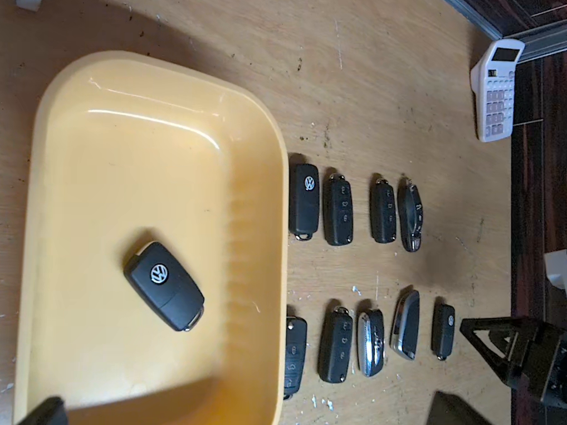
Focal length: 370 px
Question: I need the length of the car key at pixel x=155, y=272.
Answer: ~6.6 cm

Question: To grasp the car key at pixel x=155, y=272, what opening width is needed?
Answer: ~3.4 cm

Question: For this image, determine the depth of the car key at pixel x=155, y=272.
Answer: ~26.2 cm

Question: Give me the depth of the calculator.
Answer: ~60.5 cm

Question: how far is it the black key at pixel x=296, y=326 to the car key at pixel x=155, y=272
Answer: ~15.2 cm

